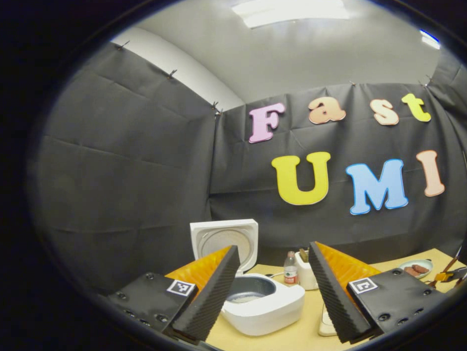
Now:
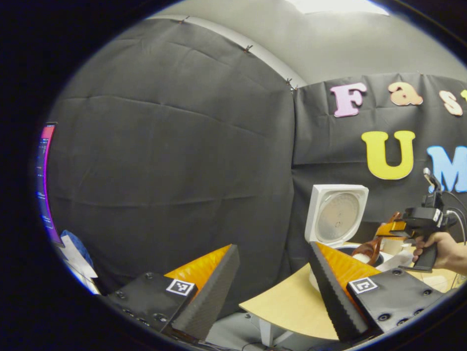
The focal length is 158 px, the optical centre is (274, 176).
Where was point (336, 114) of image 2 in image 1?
[251, 140]
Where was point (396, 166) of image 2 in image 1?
[310, 190]
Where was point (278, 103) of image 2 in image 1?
[197, 131]
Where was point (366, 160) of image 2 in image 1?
[277, 187]
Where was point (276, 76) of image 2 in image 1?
[200, 101]
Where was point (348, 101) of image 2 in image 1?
[264, 124]
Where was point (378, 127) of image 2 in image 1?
[290, 151]
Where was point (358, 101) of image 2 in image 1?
[274, 124]
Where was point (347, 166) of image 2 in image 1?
[260, 193]
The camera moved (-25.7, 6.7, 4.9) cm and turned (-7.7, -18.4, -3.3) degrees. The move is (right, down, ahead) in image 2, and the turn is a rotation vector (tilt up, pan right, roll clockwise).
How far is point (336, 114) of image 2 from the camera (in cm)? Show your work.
Match in image 1: (251, 140)
Lens distortion: too large to triangulate
Depth ≈ 106.8 cm
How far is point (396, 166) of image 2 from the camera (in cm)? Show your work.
Match in image 1: (310, 190)
Lens distortion: too large to triangulate
Depth ≈ 75.4 cm
